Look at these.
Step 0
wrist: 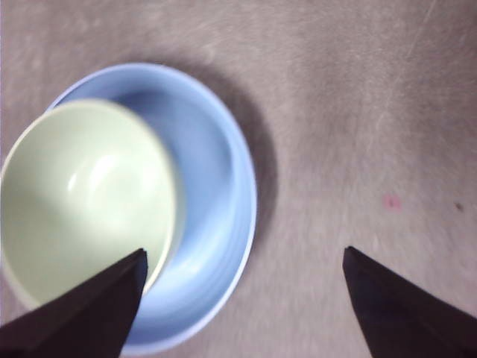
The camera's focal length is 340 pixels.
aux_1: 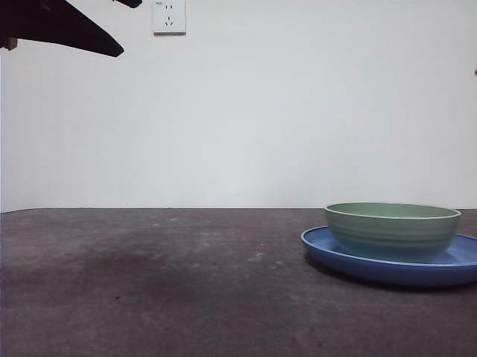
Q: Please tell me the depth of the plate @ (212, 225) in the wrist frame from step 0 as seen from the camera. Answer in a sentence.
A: The depth is 24.3 cm.
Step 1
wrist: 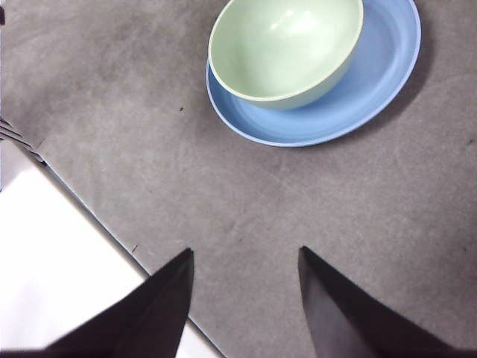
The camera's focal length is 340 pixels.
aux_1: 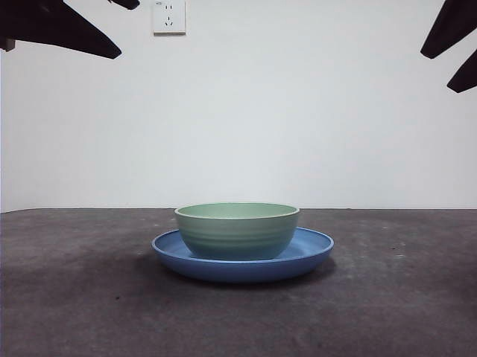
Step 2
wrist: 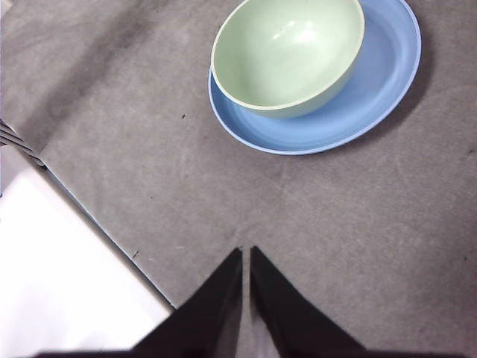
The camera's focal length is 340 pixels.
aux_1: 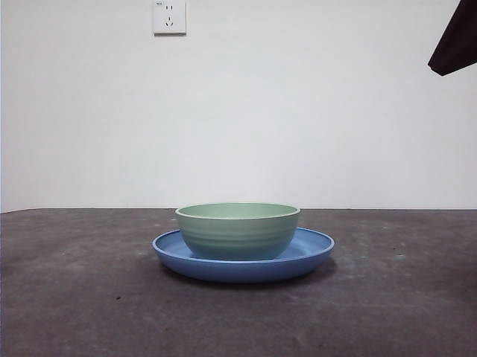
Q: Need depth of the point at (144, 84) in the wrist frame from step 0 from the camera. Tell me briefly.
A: Close to 25.6 cm.
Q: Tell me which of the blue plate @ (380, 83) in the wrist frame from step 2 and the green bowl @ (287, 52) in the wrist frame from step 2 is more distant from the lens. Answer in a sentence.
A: It's the green bowl.
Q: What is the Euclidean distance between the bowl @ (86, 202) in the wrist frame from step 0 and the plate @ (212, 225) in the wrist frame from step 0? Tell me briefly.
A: About 11.3 cm.
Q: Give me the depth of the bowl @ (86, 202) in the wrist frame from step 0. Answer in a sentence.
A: I'd say 27.6 cm.
